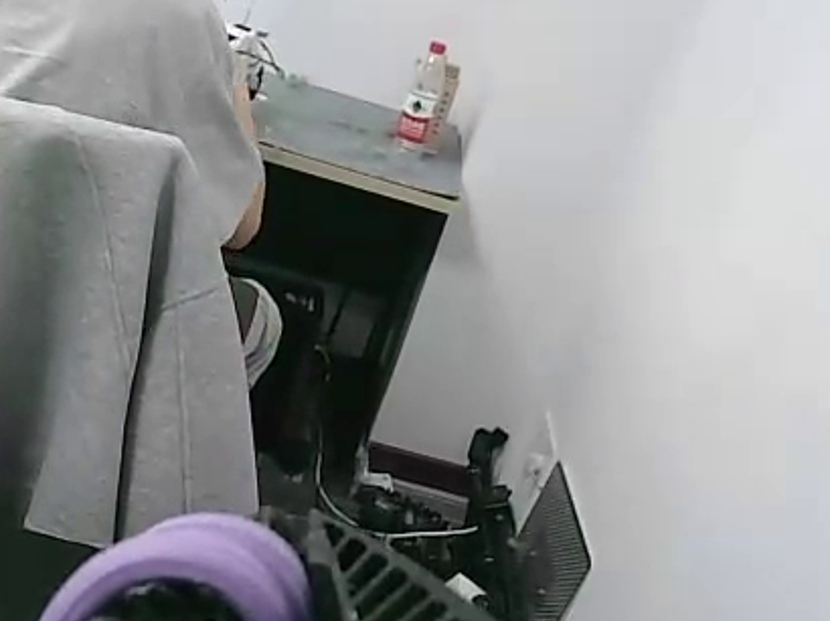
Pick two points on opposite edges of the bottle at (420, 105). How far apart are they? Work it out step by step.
True size ≈ 20.1 cm
Endpoints: (409, 146), (439, 42)
Size in pixels = √((439 − 409)² + (146 − 42)²) = 108 px
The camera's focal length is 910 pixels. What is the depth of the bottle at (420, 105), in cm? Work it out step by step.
Distance = focal length × true size / size in pixels = 910 × 20.1 / 108 = 169.4 cm
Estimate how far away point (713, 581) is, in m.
0.975
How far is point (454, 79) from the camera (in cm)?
178.7
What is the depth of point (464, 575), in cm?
165.0
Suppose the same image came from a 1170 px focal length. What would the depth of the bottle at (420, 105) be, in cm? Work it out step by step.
Distance = focal length × true size / size in pixels = 1170 × 20.1 / 108 = 217.8 cm
